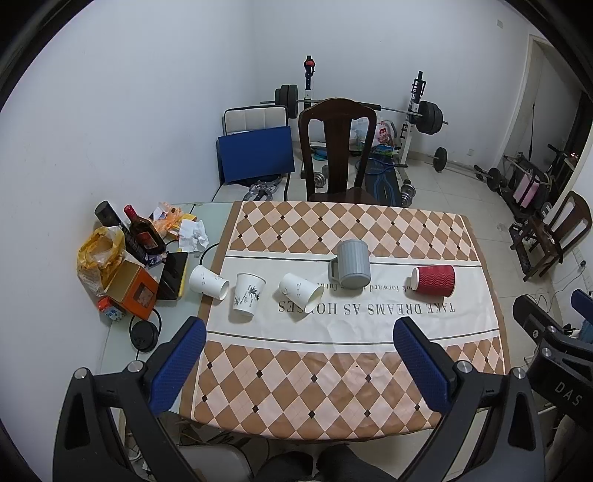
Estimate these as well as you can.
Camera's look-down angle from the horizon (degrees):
51 deg
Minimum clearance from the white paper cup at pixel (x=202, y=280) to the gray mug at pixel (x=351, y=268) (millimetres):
265 millimeters
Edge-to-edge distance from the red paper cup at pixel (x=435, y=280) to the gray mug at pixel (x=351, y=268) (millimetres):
128 millimeters
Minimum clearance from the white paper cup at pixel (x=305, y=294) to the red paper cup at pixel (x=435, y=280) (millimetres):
237 millimeters
